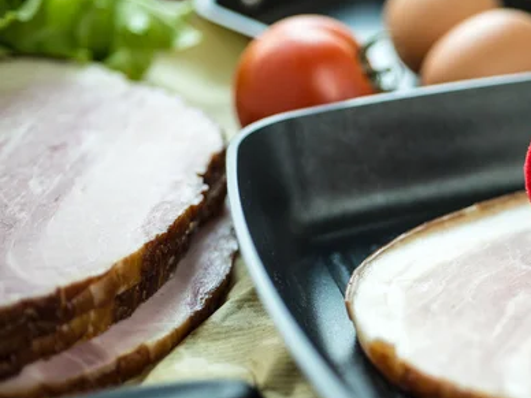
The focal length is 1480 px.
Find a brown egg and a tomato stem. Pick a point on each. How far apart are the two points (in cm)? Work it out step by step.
Brown egg: pixel (493, 48), depth ≈ 63.4 cm
Tomato stem: pixel (379, 73), depth ≈ 63.9 cm
Difference in the image plane ≈ 5.0 cm
Depth difference = 63.9 - 63.4 = 0.5 cm
Distance = √(difference in the image plane² + depth difference²) = √(5.0² + 0.5²) = 5.0 cm
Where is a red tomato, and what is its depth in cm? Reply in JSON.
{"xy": [299, 69], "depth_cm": 61.6}
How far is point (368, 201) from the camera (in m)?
0.56
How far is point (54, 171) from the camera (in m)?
0.54
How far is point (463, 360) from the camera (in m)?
0.46
